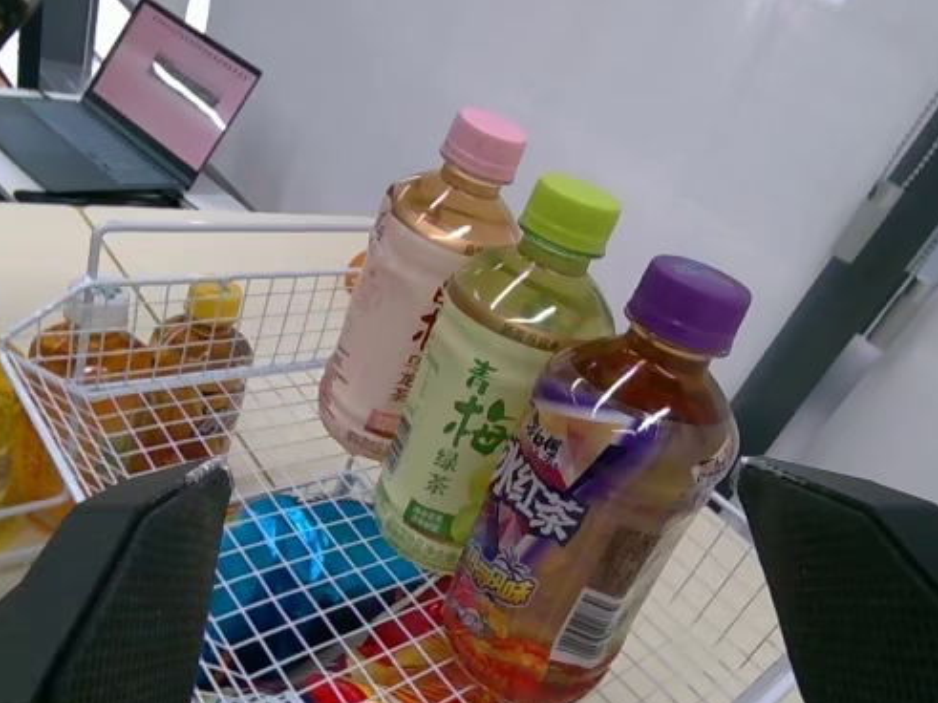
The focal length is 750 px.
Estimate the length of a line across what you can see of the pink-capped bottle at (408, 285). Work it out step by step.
Real span ~ 14.8 cm
Opposite edges: (325, 422), (509, 123)
Apparent span = sqrt((509 - 325)**2 + (422 - 123)**2) = 351 px
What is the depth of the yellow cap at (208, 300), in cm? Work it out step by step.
Real span ~ 2.8 cm
Opposite edges: (188, 299), (241, 304)
Apparent span = sqrt((241 - 188)**2 + (304 - 299)**2) = 53 px
Distance = focal length * real span / apparent span = 750 * 2.8 / 53 = 39.6 cm
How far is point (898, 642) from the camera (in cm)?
7.1
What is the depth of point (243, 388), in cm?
43.0
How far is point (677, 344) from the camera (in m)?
0.200
